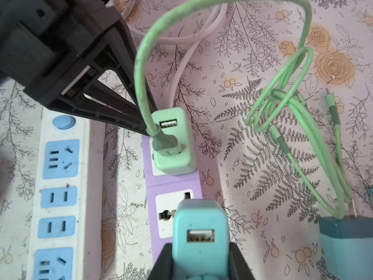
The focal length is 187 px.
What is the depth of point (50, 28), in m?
0.089
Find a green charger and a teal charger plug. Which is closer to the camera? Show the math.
Green charger: pixel (180, 163), depth ≈ 12.3 cm
Teal charger plug: pixel (200, 240), depth ≈ 8.2 cm
Compare the depths: 8.2 < 12.3
Answer: teal charger plug
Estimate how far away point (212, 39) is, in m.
0.229
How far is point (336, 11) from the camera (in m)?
0.231
